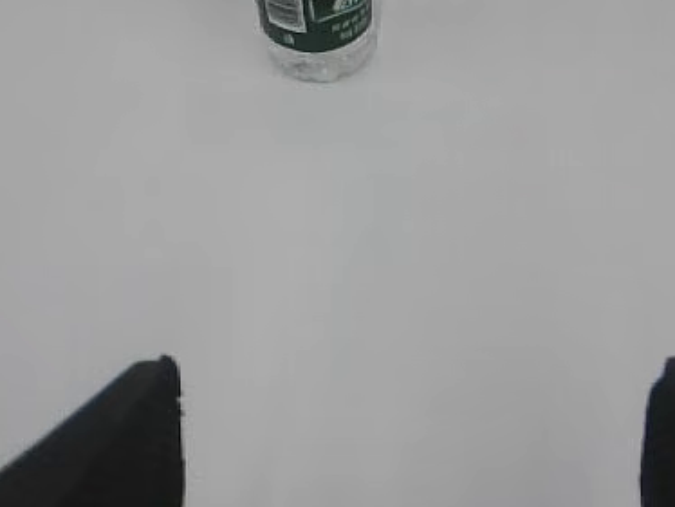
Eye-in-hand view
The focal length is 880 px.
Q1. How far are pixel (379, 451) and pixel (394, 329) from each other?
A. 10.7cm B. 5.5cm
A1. B

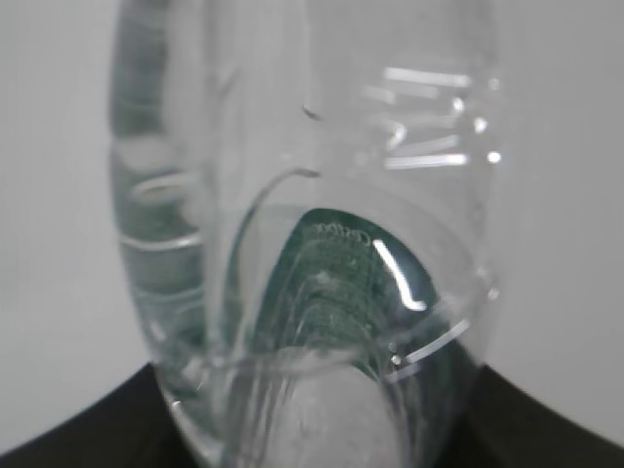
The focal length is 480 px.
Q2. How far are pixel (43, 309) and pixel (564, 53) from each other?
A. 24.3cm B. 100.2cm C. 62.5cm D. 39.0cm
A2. D

